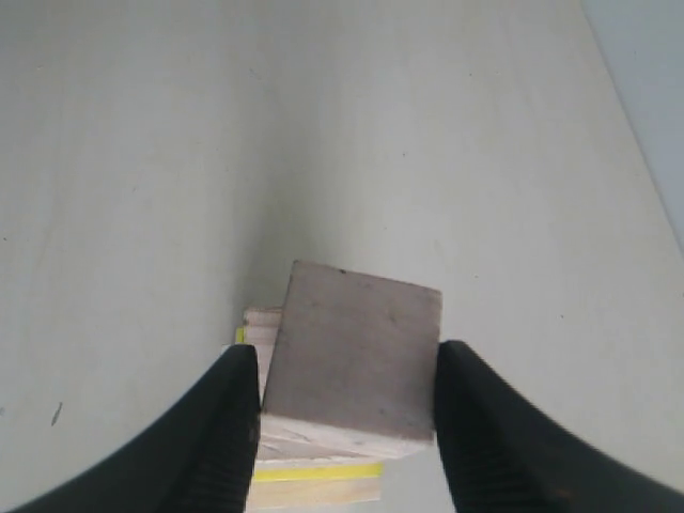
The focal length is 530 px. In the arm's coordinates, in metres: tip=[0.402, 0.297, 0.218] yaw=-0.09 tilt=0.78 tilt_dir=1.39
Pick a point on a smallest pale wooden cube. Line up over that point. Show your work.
Smallest pale wooden cube: pixel (350, 384)
Spot straight below the gripper: (347, 383)
Error right in the image ≈ 0.000 m
Error up in the image ≈ -0.001 m
Image right, in the arm's axes = (cos(yaw), sin(yaw)) = (cos(-0.09), sin(-0.09)) = (0.996, -0.090)
Image up, in the arm's axes = (-sin(yaw), cos(yaw)) = (0.090, 0.996)
Move = error right · image right + error up · image up = 0.000 · (0.996, -0.090) + (-0.001) · (0.090, 0.996) = (0.000, -0.001) m
New position = tip + move = (0.402, 0.297) + (0.000, -0.001) = (0.402, 0.296) m
Distance to move = √(0.000² + (-0.001)²) = 0.001 m
Already lined up (within 0.02 m)? 0.001 < 0.02, so yes
